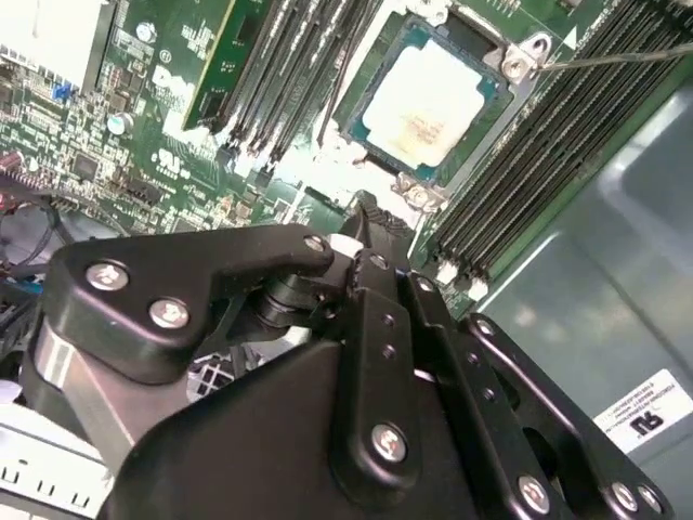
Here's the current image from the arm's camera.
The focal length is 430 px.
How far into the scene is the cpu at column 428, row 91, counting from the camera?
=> Roughly 185 mm.
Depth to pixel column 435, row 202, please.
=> Its depth is about 216 mm.
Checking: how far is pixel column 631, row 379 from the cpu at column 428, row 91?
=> approx 135 mm
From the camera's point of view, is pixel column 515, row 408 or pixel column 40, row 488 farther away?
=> The farther one is pixel column 40, row 488.
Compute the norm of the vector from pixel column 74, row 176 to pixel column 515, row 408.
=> My estimate is 234 mm.
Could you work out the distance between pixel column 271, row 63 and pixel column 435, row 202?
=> About 101 mm.
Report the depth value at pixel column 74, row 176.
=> Roughly 224 mm.
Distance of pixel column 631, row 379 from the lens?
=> I'd say 145 mm.
